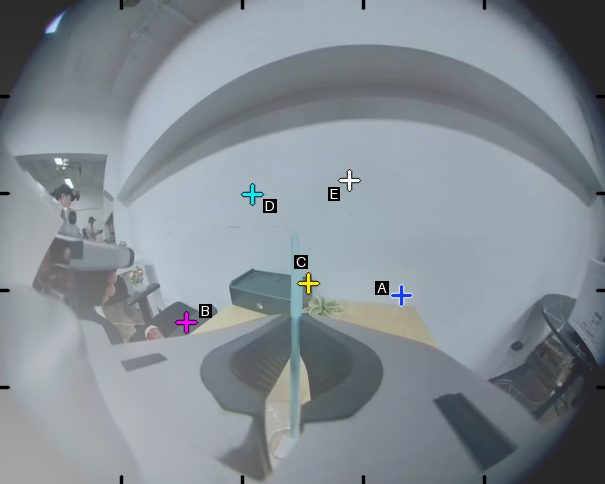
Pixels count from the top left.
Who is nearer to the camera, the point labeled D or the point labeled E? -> The point labeled E
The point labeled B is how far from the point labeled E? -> 30.2 inches
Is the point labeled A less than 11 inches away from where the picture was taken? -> No
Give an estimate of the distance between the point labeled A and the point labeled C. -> 12.2 inches
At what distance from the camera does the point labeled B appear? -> 16.4 inches
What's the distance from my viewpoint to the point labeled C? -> 17.5 inches
